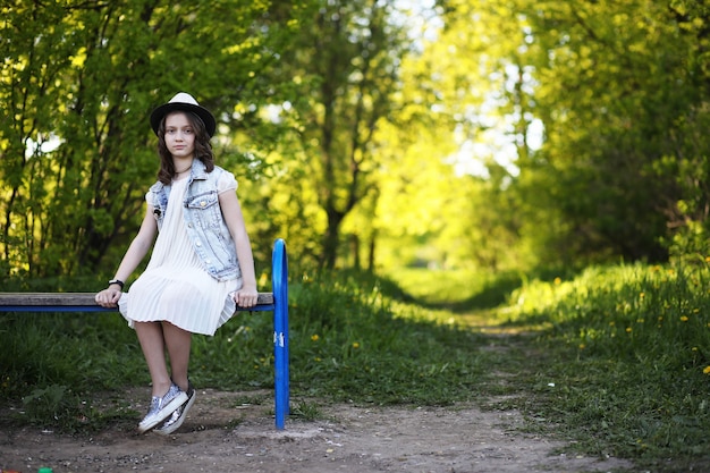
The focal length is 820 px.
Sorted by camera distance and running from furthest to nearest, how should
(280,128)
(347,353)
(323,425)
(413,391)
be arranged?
(280,128), (347,353), (413,391), (323,425)

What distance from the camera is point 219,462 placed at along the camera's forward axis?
373cm

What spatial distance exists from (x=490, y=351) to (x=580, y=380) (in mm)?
2003

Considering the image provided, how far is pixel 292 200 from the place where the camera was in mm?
13648

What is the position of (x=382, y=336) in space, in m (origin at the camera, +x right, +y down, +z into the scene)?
(0.25, 0.89, 7.33)

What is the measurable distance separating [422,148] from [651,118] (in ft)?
34.1

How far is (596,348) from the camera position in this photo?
6.77 meters

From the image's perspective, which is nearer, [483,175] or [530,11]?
[530,11]

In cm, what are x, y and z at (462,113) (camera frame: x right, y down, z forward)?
(267, -305, 2044)

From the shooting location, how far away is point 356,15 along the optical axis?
1578 centimetres

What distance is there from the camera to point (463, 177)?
22.7 metres

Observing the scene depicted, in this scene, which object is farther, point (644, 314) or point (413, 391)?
point (644, 314)

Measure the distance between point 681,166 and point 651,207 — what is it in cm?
369

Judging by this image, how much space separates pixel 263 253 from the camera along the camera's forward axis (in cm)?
1309

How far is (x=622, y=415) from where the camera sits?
4.41 m

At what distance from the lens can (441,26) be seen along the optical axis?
18797 mm

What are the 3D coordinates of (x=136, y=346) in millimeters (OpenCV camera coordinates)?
(-1769, 892, 6648)

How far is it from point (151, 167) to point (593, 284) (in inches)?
221

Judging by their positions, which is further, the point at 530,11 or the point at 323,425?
the point at 530,11

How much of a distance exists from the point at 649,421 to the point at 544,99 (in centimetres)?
985

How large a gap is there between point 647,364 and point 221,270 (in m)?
3.15

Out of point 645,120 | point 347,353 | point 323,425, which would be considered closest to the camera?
point 323,425

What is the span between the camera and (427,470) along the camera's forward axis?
3.60 meters
